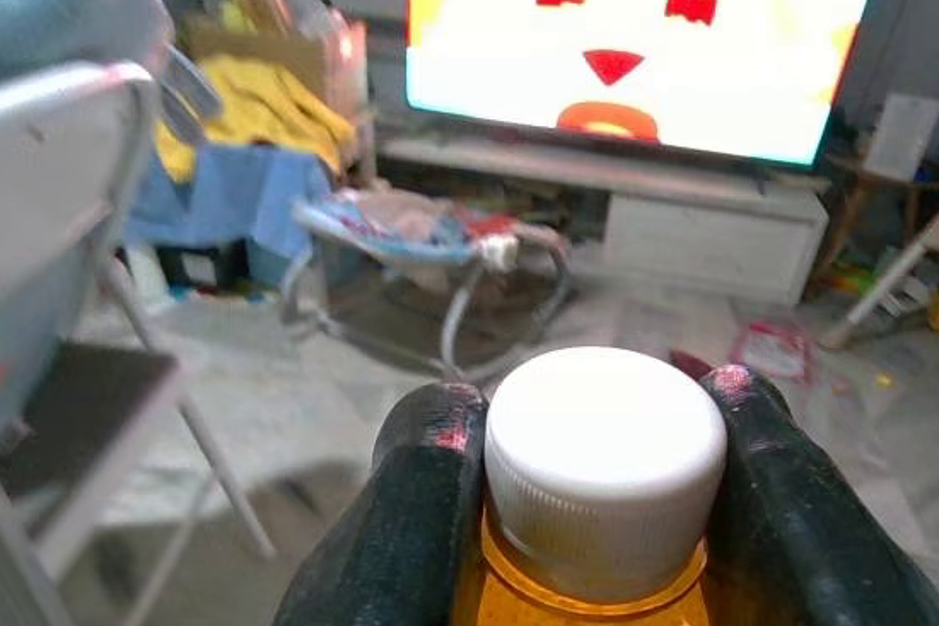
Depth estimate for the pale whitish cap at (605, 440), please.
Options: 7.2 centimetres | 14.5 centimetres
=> 7.2 centimetres
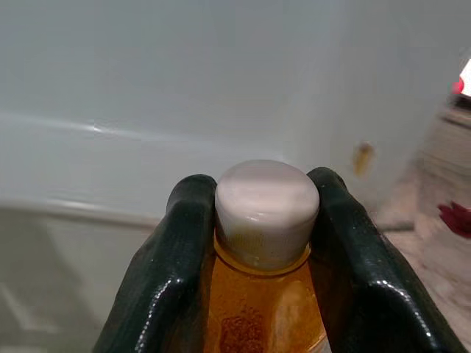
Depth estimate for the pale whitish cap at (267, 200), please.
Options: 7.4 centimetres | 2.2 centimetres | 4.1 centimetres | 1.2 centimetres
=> 7.4 centimetres
